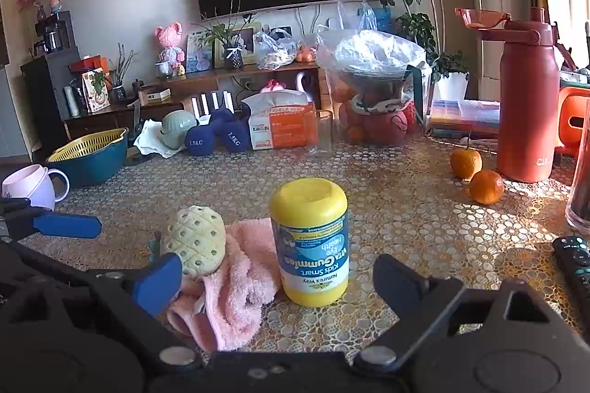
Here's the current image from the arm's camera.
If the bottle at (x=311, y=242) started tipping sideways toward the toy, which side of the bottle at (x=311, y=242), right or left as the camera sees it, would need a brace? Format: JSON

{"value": "left"}

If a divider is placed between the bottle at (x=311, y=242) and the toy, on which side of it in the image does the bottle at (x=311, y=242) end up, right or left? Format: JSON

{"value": "right"}

